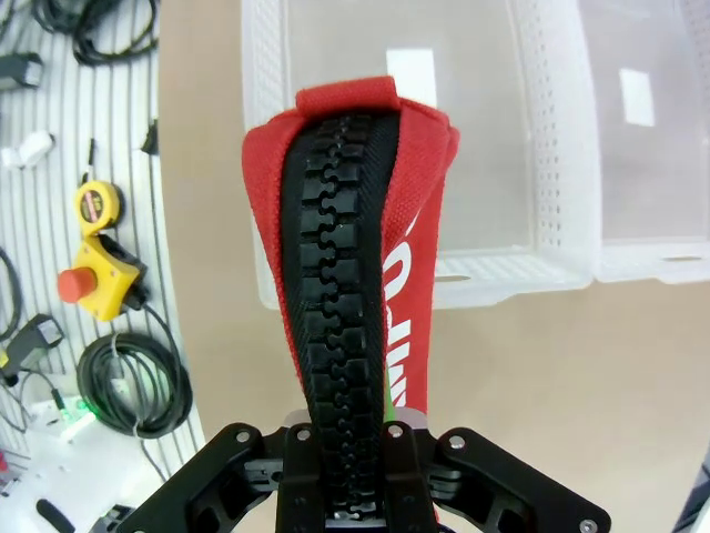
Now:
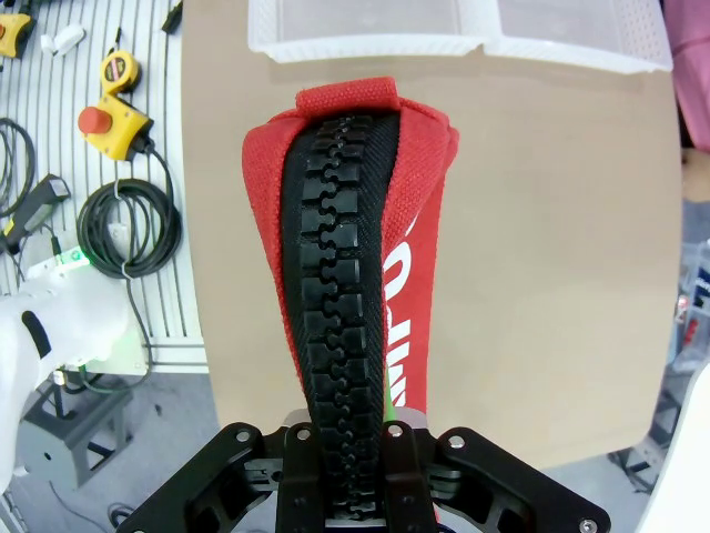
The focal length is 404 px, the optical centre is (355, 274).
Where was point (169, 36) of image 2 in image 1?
[152, 158]
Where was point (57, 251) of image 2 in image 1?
[59, 404]
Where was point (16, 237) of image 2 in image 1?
[12, 370]
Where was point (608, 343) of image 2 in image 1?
[633, 506]
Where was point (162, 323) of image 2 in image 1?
hidden
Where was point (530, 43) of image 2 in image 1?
[626, 270]
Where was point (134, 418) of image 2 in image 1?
hidden
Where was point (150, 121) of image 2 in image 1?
[142, 271]
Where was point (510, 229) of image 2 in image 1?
[558, 438]
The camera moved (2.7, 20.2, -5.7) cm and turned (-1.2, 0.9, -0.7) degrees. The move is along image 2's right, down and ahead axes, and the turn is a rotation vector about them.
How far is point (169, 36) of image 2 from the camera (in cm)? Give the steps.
Same point in image 1: (152, 158)
Lens distortion: too large to triangulate
Depth by eye ~ 47.9 cm
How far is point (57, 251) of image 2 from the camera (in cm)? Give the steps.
Same point in image 1: (59, 404)
Lens distortion: too large to triangulate
Depth by eye ~ 48.5 cm
